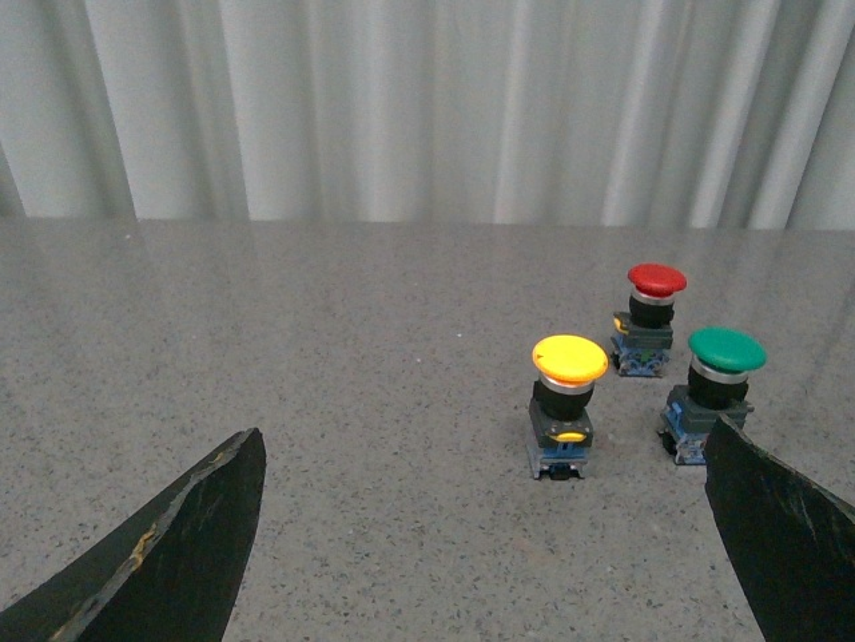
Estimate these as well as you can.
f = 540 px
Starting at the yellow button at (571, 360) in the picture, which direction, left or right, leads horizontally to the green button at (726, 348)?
Right.

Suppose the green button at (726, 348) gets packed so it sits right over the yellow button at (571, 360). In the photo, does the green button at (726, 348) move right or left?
Left.

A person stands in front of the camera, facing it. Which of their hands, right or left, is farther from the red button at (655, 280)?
Right.

